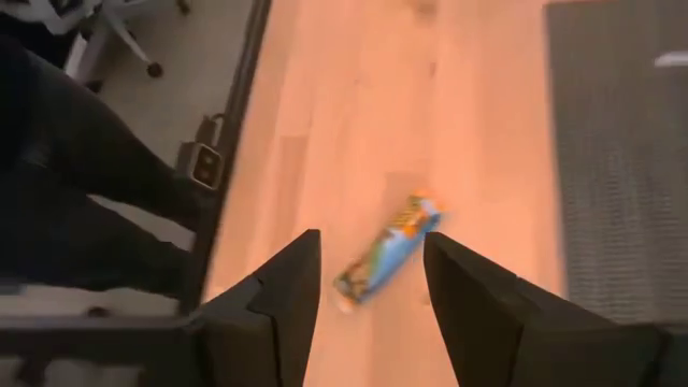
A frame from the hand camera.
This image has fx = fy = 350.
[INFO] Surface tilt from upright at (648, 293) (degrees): 90
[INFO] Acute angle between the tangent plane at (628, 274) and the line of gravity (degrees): 90
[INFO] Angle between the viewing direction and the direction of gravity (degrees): 25
